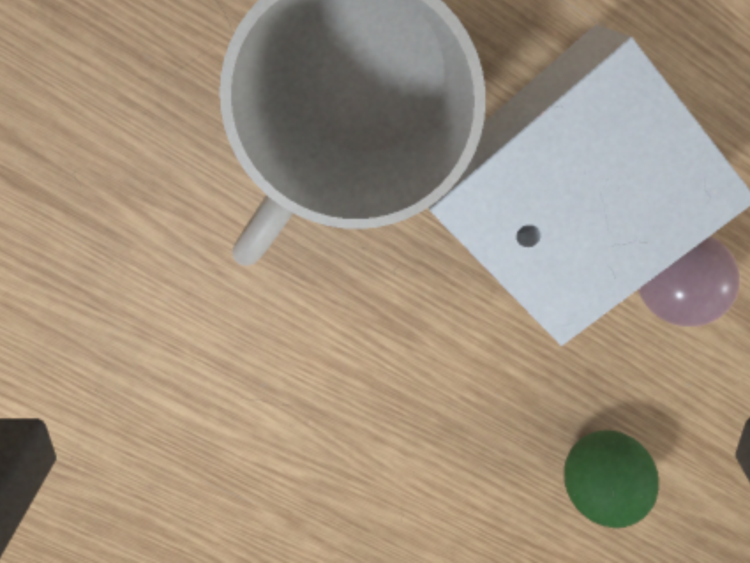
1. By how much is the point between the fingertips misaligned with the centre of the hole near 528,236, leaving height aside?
Around 2 inches.
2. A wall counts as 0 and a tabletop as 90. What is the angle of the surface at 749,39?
Around 90 degrees.
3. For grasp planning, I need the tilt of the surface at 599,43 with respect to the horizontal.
Around 90 degrees.
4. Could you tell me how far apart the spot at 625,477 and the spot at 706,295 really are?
Around 4 inches.
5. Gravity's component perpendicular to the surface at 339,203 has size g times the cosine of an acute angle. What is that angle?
Around 89 degrees.
